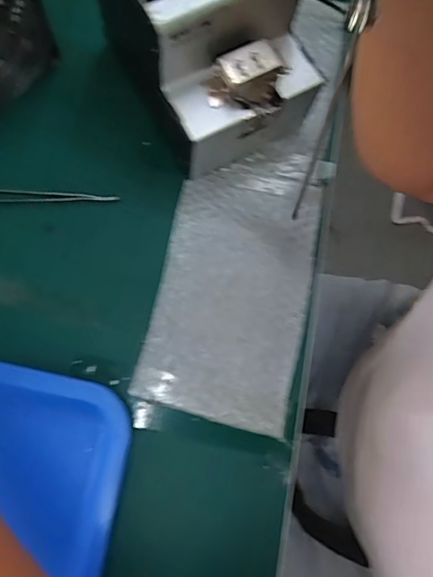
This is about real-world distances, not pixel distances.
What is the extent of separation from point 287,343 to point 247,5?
0.263 m

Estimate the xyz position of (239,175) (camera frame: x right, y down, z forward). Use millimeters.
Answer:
(22, -107, 430)

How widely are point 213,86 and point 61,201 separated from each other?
6.62 inches

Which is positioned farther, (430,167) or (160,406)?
(160,406)

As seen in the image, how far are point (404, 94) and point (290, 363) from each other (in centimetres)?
22.3

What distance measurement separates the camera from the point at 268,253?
407 mm

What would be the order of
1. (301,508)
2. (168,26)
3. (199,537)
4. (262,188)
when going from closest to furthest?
(168,26), (199,537), (262,188), (301,508)

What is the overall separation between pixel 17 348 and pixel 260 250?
0.218m

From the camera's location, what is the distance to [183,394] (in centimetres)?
39.0

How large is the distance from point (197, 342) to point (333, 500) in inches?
8.71

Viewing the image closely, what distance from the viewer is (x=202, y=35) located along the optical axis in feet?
1.046

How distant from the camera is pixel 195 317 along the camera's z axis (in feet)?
1.312

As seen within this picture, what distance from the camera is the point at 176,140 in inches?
16.39

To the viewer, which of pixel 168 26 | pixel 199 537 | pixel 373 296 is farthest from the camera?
pixel 373 296

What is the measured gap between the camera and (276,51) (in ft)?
1.155

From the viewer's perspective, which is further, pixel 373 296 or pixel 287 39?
pixel 373 296

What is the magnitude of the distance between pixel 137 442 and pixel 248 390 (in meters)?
0.096

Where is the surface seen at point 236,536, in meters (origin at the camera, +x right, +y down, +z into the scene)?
(0.014, 0.184, 0.386)

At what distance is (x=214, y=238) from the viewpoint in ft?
1.328

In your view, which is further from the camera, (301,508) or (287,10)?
(301,508)

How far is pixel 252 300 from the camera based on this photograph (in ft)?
1.330

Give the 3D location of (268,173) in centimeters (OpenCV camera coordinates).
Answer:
(4.8, -10.9, 43.4)

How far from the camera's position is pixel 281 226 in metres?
0.419
